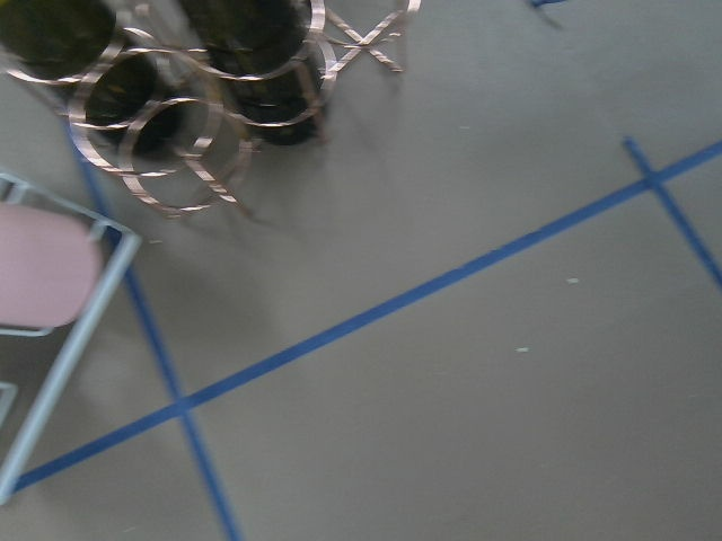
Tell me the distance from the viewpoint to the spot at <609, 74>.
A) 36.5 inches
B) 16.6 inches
B
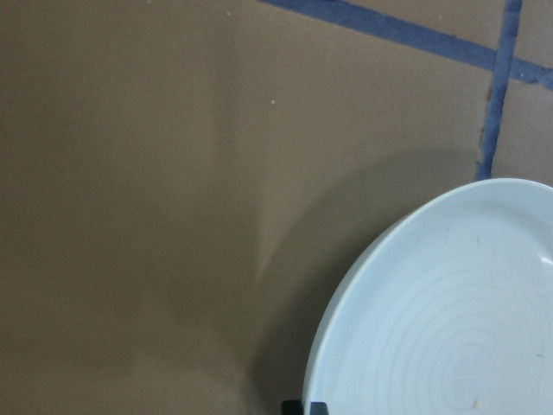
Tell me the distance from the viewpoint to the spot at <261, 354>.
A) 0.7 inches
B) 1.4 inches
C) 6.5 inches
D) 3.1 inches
C
